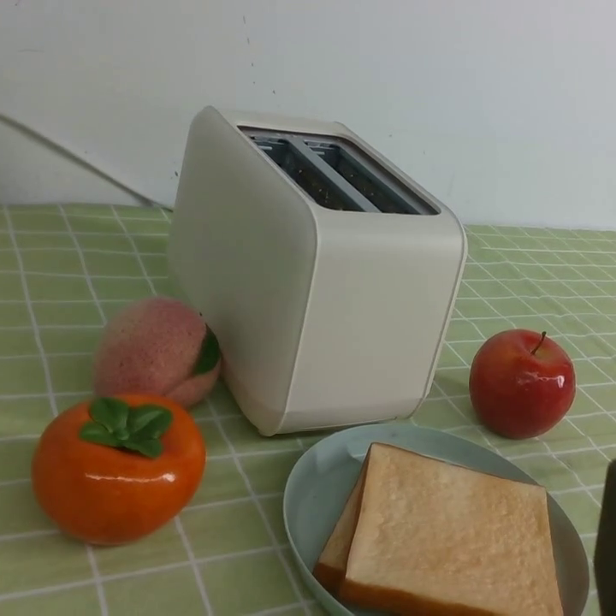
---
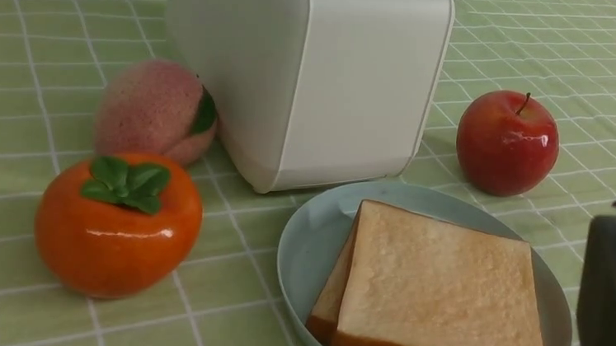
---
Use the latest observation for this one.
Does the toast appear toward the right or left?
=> Right.
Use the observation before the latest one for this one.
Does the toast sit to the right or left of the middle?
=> Right.
